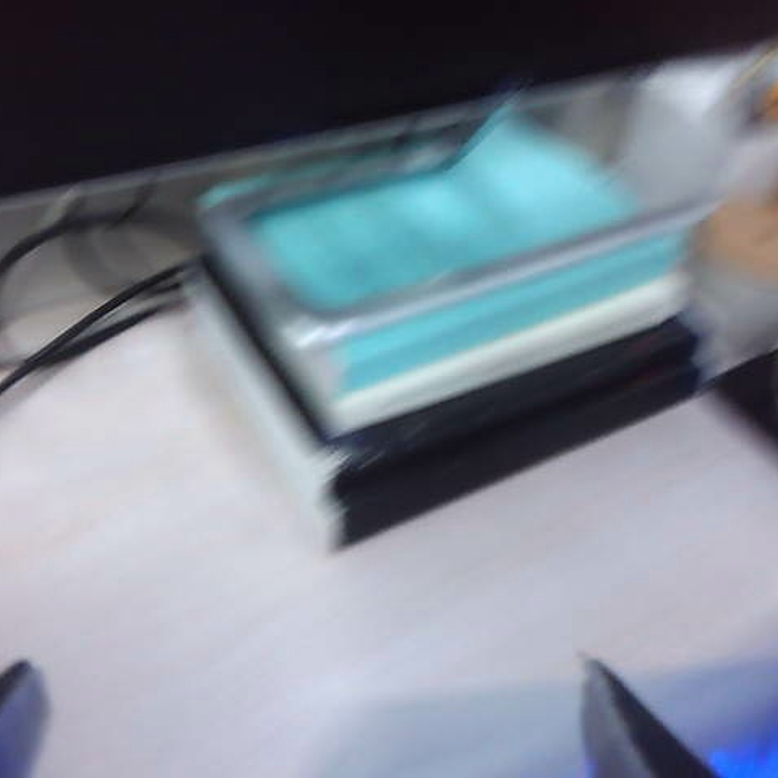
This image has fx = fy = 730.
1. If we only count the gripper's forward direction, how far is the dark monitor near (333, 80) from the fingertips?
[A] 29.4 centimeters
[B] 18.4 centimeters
[A]
